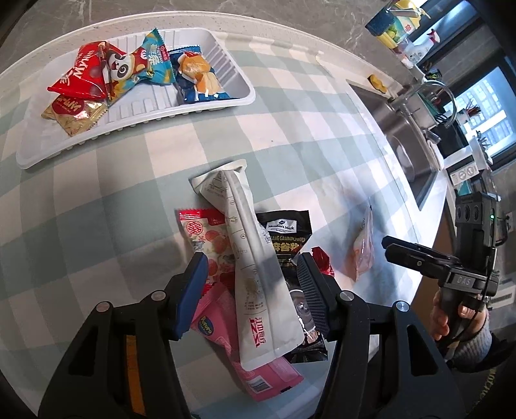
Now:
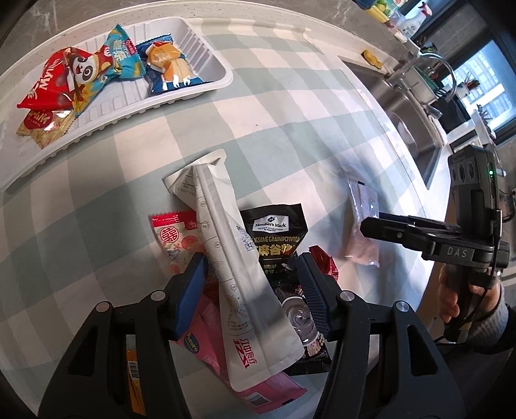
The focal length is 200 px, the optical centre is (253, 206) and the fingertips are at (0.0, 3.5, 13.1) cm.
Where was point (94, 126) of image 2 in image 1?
[128, 123]
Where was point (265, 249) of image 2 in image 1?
[276, 246]
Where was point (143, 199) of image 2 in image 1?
[171, 195]
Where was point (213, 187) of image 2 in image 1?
[241, 190]
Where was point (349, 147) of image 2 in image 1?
[349, 167]
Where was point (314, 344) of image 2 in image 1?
[313, 332]
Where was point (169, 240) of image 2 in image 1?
[194, 232]
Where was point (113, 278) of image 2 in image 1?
[136, 263]
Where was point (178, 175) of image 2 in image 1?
[205, 177]
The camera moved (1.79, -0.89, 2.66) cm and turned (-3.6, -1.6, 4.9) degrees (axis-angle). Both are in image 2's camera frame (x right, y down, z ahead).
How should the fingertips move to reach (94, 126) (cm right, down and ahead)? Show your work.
Match in image 1: (128, 123)
Lens distortion: too large to triangulate
Depth ≈ 11.5 cm
Right of the camera ≈ -13.0 cm
Down from the camera ≈ -6.6 cm
Offset = (right, down, depth) − fingertips = (-13.0, -6.6, 11.5) − (0.0, 3.5, 13.1) = (-13.0, -10.1, -1.6) cm
If I closed now, would that point be between the fingertips? no
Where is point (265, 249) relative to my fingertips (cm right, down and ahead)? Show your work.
Match in image 1: (276, 246)
Lens distortion: small
Without the rotation = (276, 246) rotated by (3.6, 1.6, -4.9) degrees = (284, 231)
Parallax in x = 284 − 265 = 19 px
Pixels from centre = 284 − 253 = 31 px
Depth = (focal length × move right − pixels from centre × move ahead) / parallax = (200 × 1.79 − 31 × 2.66) / 19 = (358 − 82.46) / 19 = 275.54 / 19 = 14.5 cm
Right of the camera = (x − centre x) × depth / focal length = (265 − 253) × 14.5 / 200 = 0.9 cm
Down from the camera = (y − centre y) × depth / focal length = (249 − 206) × 14.5 / 200 = 3.1 cm
Offset = (right, down, depth) − fingertips = (0.9, 3.1, 14.5) − (0.0, 3.5, 13.1) = (0.9, -0.4, 1.4) cm
If I closed now, would that point be between the fingertips? maybe
